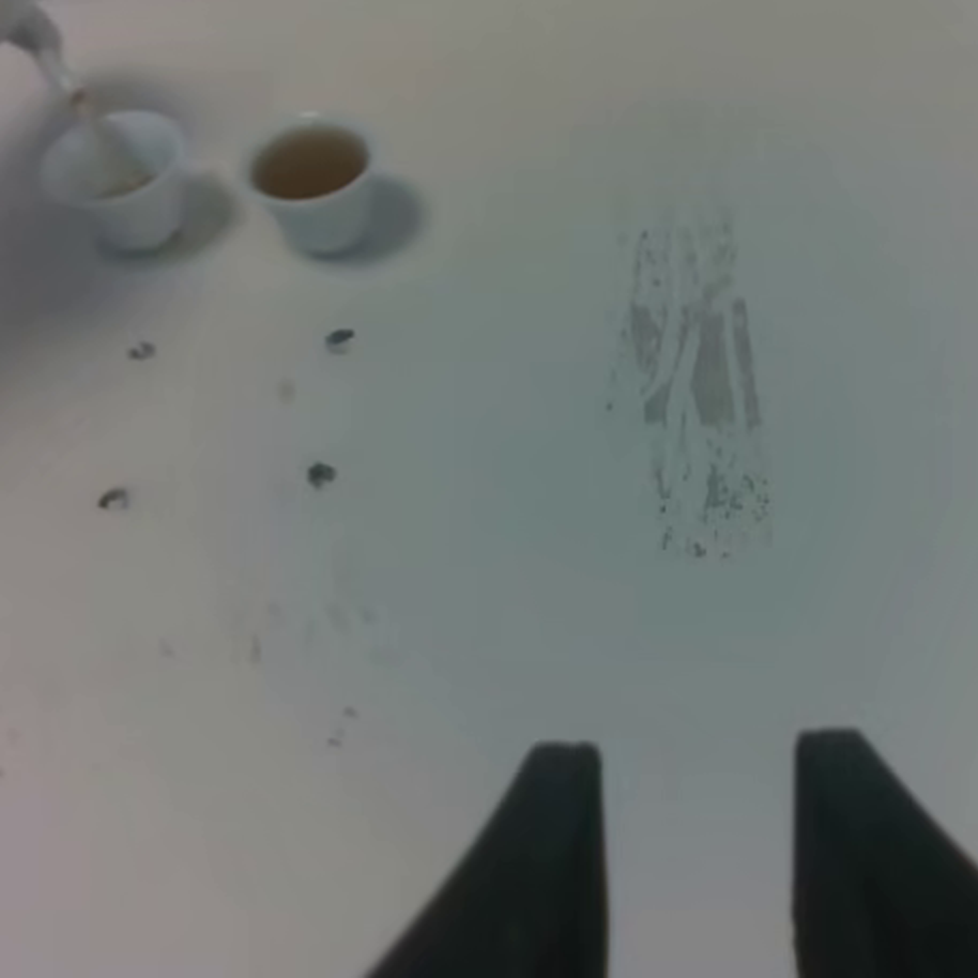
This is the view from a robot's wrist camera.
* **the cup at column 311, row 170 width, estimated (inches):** 2
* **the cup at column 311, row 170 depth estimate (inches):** 21
